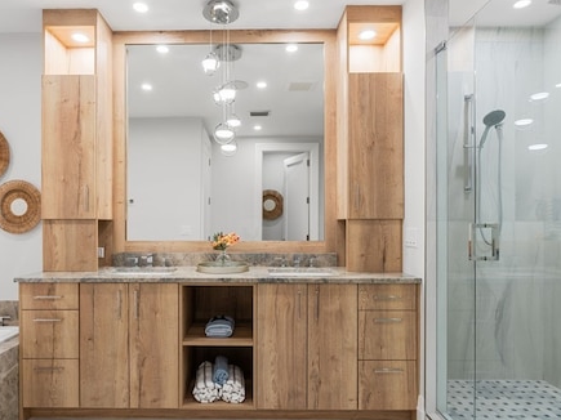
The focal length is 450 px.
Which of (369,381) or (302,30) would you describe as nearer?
(369,381)

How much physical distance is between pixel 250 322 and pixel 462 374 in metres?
1.38

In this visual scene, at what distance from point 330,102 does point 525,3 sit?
1.38 m

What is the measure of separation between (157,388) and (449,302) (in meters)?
1.76

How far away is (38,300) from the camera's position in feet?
8.53

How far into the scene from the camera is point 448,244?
2.54m

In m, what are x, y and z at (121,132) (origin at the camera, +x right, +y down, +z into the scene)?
(-1.19, -0.58, 3.27)

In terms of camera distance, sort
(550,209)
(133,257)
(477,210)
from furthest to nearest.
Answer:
(133,257)
(477,210)
(550,209)

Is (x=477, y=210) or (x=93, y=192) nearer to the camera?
(x=477, y=210)

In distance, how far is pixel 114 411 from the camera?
2680 millimetres

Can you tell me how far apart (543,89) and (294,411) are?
217 centimetres

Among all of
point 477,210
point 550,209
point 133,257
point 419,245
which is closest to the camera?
point 550,209

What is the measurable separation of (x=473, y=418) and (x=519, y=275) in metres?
0.77

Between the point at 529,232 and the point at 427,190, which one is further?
the point at 427,190

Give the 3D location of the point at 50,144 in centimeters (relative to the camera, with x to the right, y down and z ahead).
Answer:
(-154, -44, 289)

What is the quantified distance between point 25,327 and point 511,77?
2940 mm

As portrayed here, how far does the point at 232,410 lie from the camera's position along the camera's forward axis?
2.69 m

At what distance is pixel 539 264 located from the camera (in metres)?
1.99

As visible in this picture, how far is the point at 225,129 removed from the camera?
329 centimetres

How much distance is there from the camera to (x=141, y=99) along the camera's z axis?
327 cm

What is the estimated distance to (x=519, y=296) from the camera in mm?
2114

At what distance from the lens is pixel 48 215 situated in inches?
114

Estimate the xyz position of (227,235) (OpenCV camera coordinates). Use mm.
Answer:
(-388, 183, 3214)
